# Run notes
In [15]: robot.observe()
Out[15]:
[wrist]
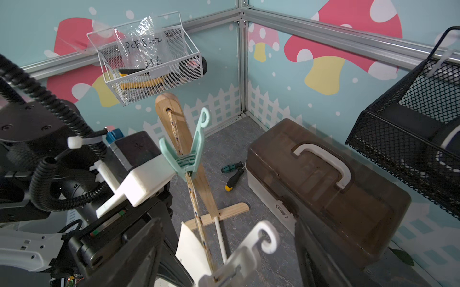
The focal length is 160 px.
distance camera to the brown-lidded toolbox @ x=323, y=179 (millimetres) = 359
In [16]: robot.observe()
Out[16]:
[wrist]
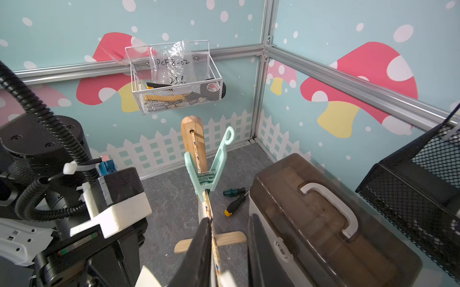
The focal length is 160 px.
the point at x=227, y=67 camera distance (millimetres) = 635
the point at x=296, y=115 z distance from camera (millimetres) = 603
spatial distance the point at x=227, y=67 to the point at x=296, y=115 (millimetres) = 316
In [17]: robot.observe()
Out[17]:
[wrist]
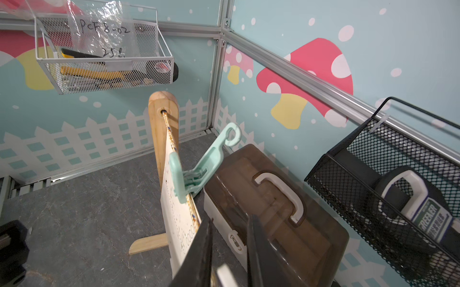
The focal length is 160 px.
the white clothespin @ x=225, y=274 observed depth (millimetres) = 61
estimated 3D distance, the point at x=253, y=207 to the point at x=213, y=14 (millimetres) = 589
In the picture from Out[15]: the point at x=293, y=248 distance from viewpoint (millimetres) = 463
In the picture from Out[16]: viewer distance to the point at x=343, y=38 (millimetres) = 400
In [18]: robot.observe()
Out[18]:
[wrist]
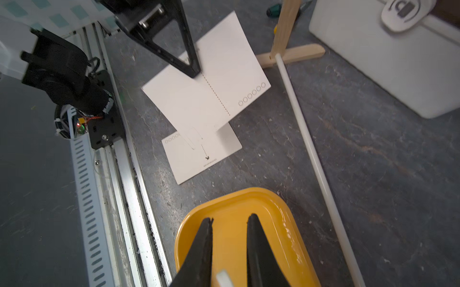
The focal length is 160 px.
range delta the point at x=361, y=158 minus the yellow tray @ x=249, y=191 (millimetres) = 65
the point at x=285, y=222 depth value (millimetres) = 236
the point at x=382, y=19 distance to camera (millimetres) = 262
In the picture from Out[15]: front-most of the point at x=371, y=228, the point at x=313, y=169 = point at x=371, y=228
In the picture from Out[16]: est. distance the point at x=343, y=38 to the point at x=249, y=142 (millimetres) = 564
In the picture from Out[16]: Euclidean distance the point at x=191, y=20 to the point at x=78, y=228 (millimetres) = 550
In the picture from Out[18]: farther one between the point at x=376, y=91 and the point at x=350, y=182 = point at x=376, y=91
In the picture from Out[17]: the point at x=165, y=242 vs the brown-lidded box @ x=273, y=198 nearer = brown-lidded box @ x=273, y=198
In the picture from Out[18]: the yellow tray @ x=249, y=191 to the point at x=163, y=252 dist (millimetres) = 184
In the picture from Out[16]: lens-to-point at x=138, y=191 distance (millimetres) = 148
